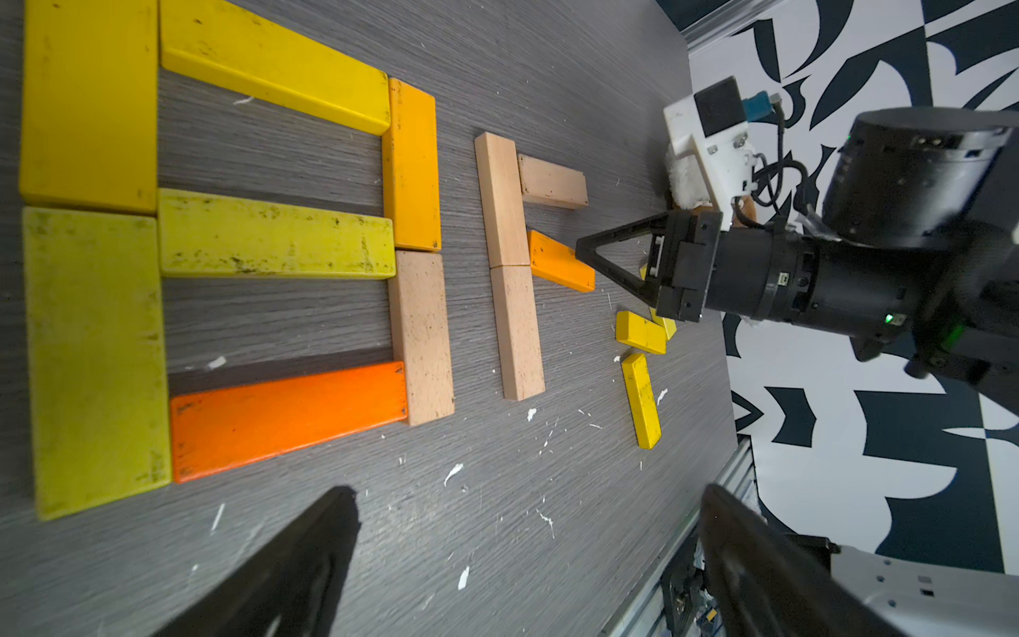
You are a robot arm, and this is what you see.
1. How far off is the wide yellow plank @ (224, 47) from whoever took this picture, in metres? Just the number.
0.147
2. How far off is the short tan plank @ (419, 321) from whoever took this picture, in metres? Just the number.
0.199
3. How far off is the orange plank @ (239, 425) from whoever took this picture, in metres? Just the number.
0.139
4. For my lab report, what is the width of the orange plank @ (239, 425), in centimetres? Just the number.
2.8
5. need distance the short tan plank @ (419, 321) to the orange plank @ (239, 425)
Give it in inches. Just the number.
3.5
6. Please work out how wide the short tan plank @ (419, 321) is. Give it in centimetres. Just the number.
3.2
